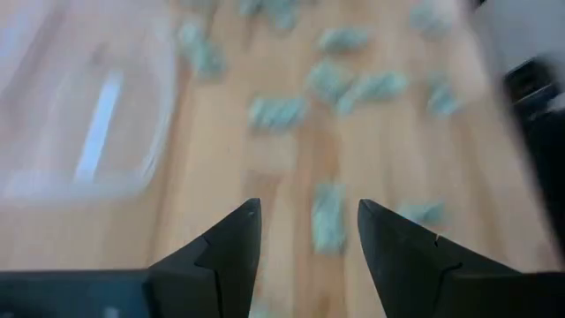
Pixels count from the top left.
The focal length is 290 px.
Operator: If you measured from the camera, how much farther would the surface at x=346, y=18 be than the surface at x=369, y=123?
1: 1.0 in
2: 1.8 in
3: 5.8 in
4: 3.2 in
Robot: 2
Operator: Need depth of the surface at x=458, y=124 from the camera.
1: 11.8 in
2: 7.4 in
Robot: 1
Operator: If I drew a straight line from the surface at x=369, y=123 to the surface at x=115, y=111, how long would it be?
1: 8.4 in
2: 4.6 in
3: 2.5 in
Robot: 1
Operator: The surface at x=115, y=111 and the surface at x=473, y=162: which is further from the camera?
1: the surface at x=115, y=111
2: the surface at x=473, y=162
Robot: 2
Operator: How much distance lies between the surface at x=458, y=124 and the surface at x=346, y=18, point to point?
1: 4.3 in
2: 2.8 in
3: 6.6 in
Robot: 3
